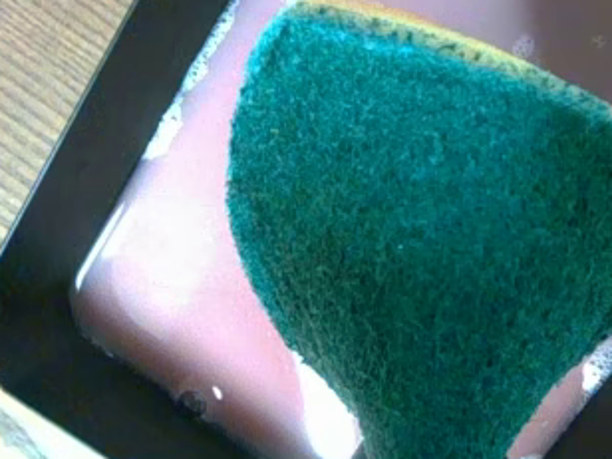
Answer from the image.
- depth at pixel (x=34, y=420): 0.271 metres
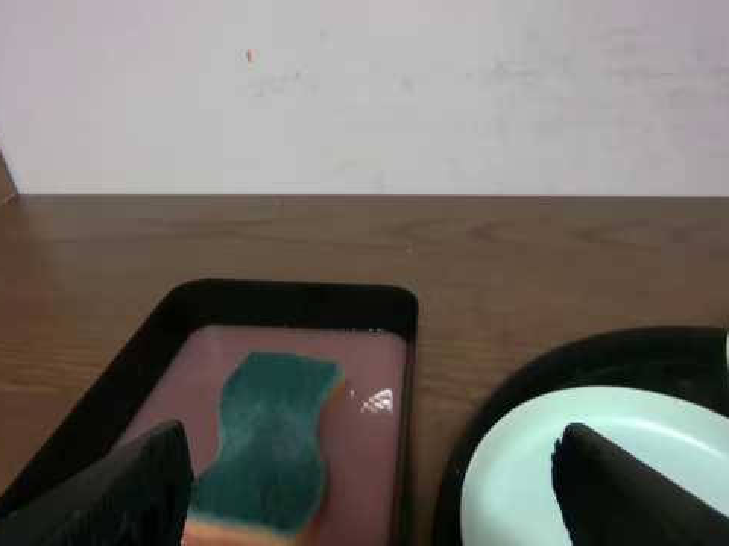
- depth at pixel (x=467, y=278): 0.445 metres
